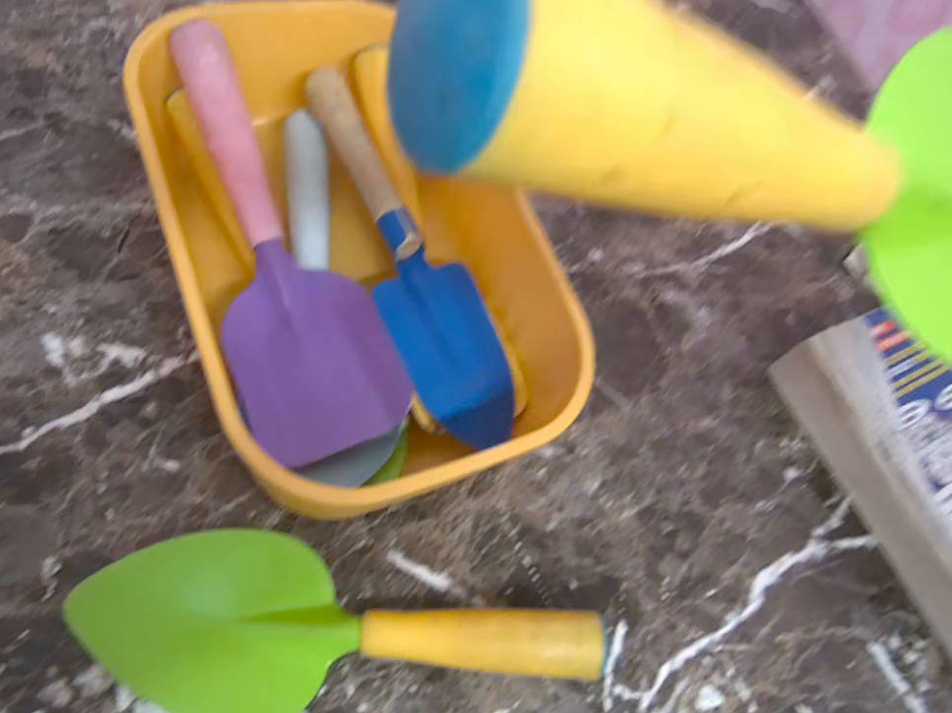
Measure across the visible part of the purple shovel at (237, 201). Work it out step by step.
True span ≈ 18.7 cm
Opposite edges: (172, 58), (350, 446)
Span in the image = √((350 − 172)² + (446 − 58)²) = 427 px
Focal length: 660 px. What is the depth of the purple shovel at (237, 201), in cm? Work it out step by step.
Distance from the camera = focal length × true span / span in the image = 660 × 18.7 / 427 = 28.9 cm
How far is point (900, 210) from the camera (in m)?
0.17
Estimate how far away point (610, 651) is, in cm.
30.7
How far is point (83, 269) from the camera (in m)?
0.32
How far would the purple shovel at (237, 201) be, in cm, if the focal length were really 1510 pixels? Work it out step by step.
Distance from the camera = focal length × true span / span in the image = 1510 × 18.7 / 427 = 66.1 cm
